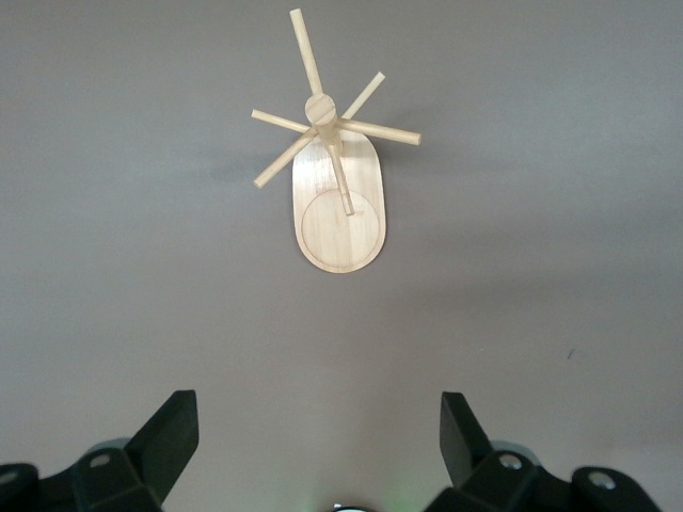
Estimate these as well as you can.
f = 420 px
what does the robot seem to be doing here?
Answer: probably reaching for a wooden stand
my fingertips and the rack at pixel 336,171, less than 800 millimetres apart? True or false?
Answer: True.
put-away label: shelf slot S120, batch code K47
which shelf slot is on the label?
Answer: the label says shelf slot S120.
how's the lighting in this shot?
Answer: it's fairly dim and soft, with faint shadows on the grey surface.
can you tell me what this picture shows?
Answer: a pale wooden stand with pegs sticking out from a central post and a rounded base sits on a plain grey surface, with two black gripper fingers at the bottom of the view.
